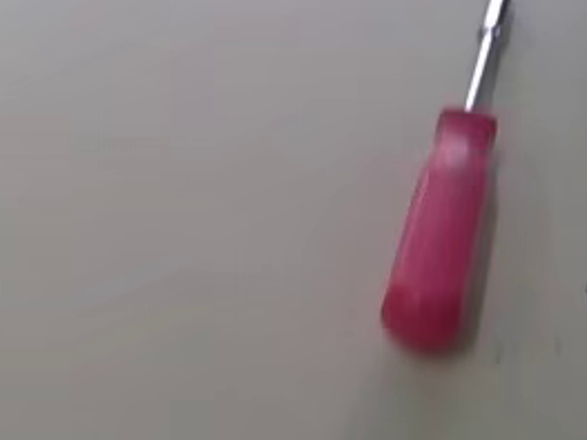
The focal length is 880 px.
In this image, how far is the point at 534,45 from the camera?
1.057ft

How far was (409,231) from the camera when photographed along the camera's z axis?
0.234 meters

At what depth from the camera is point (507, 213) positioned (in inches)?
10.34

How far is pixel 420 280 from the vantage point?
219mm

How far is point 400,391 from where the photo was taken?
0.219m

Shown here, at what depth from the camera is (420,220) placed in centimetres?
23.4
